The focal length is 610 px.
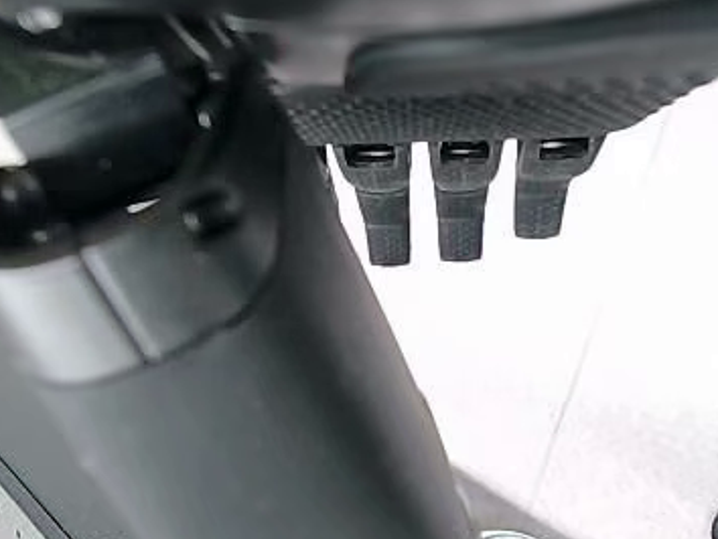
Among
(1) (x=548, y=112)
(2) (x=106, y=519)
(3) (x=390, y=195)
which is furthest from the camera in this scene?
(2) (x=106, y=519)

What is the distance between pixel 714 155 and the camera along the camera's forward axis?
21.15 inches

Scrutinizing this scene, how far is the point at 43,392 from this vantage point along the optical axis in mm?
67

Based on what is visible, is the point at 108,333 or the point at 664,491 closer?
the point at 108,333

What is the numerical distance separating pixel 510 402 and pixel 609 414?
0.360 ft

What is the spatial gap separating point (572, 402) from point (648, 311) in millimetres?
123

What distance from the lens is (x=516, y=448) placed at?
2.211ft

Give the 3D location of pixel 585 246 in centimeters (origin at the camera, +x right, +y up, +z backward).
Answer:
(22.6, 2.4, -61.1)

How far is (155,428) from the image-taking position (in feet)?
0.204

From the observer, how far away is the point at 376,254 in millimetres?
173

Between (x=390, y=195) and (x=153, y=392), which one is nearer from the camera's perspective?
(x=153, y=392)

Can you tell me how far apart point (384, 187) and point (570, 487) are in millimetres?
603

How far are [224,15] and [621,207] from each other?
0.592 m

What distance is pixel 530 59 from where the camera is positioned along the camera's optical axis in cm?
6.4

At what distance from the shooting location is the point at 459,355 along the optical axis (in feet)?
2.345

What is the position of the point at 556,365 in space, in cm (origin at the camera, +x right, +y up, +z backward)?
(20.9, -10.1, -63.7)

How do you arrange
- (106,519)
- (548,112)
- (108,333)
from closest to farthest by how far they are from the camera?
(108,333) < (548,112) < (106,519)

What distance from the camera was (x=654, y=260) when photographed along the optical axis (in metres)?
0.571

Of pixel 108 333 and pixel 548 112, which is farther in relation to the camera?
pixel 548 112

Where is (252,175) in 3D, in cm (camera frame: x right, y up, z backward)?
(-1.0, 0.9, -6.2)

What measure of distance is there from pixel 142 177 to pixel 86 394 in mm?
22

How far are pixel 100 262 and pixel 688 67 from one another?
6.2cm

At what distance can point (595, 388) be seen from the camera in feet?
2.013
